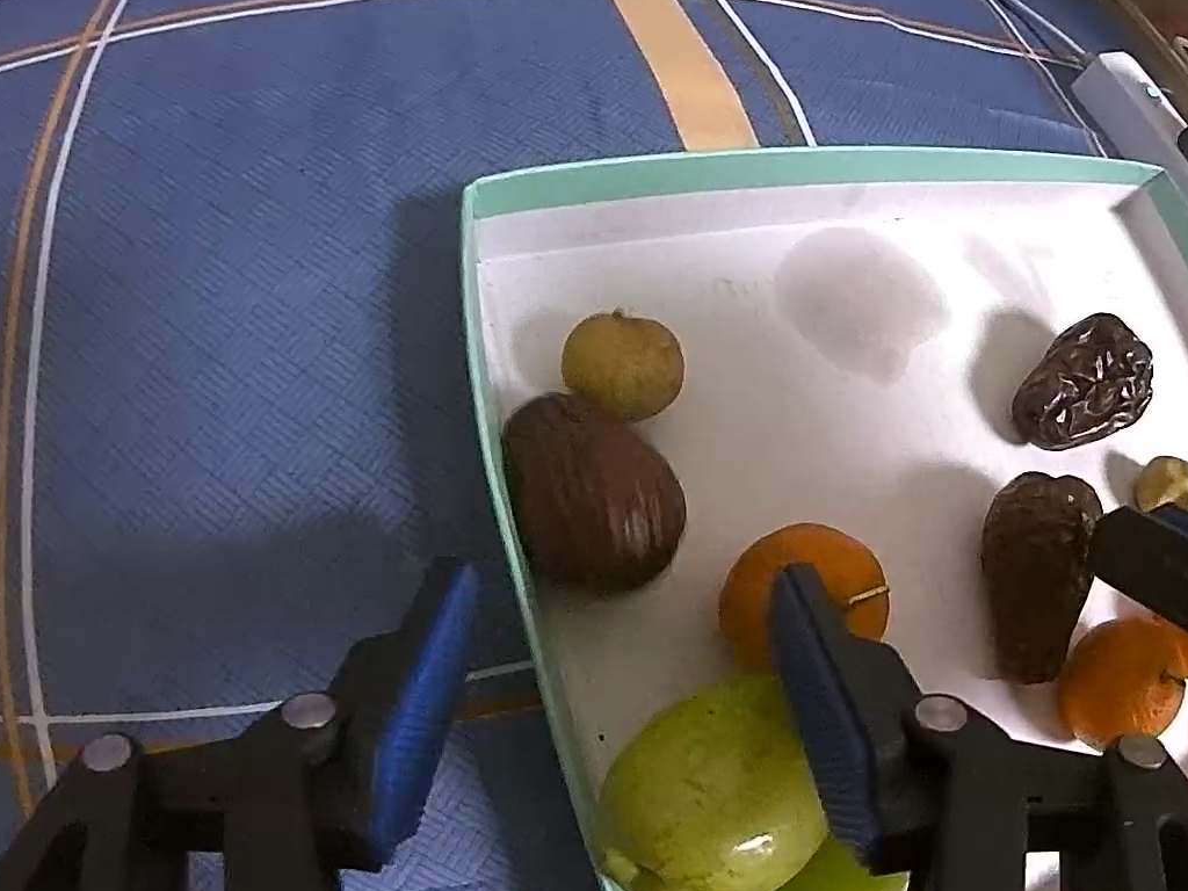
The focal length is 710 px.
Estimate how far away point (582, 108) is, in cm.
20.7
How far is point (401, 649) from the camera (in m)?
0.090
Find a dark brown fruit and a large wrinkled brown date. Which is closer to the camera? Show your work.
Dark brown fruit: at (601, 509), depth ~ 12.8 cm
Large wrinkled brown date: at (1091, 383), depth ~ 17.5 cm
Depths: 12.8 < 17.5
Closer to the camera: dark brown fruit
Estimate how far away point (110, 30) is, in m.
0.191
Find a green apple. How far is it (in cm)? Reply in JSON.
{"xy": [710, 813], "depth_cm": 9.2}
